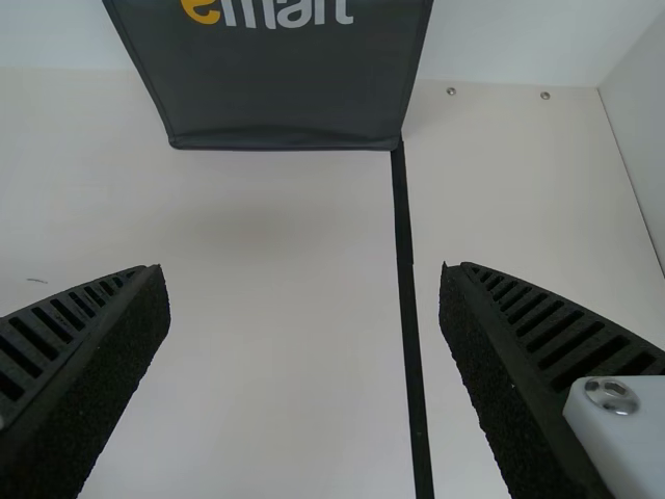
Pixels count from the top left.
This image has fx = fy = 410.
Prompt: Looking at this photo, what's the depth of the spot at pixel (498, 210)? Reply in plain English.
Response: I'd estimate 508 mm.

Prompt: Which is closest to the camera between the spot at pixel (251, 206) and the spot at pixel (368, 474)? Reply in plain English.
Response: Pretty sure it's the spot at pixel (368, 474).

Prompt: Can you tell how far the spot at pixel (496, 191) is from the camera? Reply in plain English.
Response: I'd estimate 519 mm.

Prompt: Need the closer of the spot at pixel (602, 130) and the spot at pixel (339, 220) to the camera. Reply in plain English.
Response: The spot at pixel (339, 220), by the look of it.

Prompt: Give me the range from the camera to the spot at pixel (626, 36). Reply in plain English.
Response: The camera is 529 mm from the spot at pixel (626, 36).

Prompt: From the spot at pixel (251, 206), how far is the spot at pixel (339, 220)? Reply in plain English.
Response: Somewhere around 107 mm.

